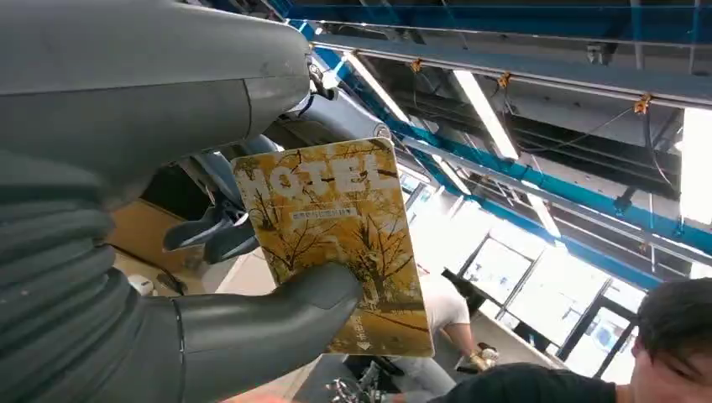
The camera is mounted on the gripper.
Q1. Can you tell how far pixel (461,335) is from the camera in meters? Number only.
A1. 1.96

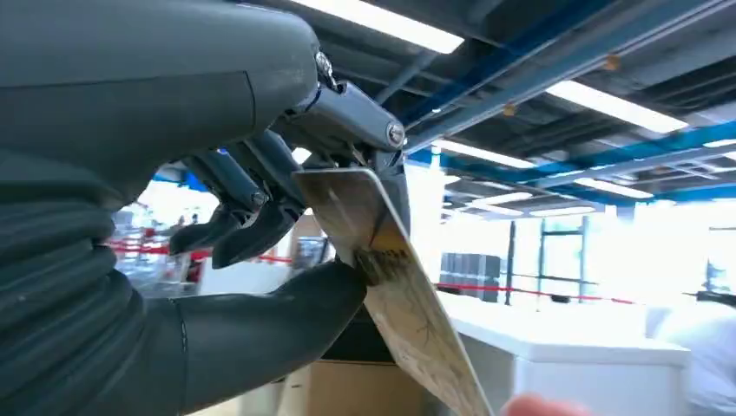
Q2. Can you tell how far pixel (349,347) is from the camera in meters? Number only.
A2. 0.67

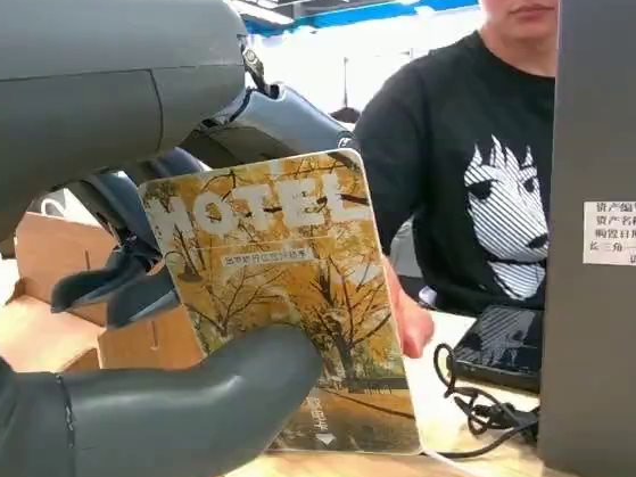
Q3. Can you tell how far pixel (377,114) is from the camera in meters? Number only.
A3. 0.64

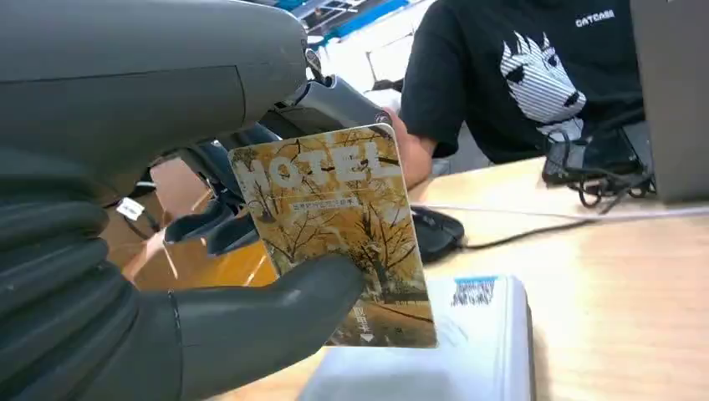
Q4. Can you tell how far pixel (619,49) is from the camera in meters? Number only.
A4. 0.57

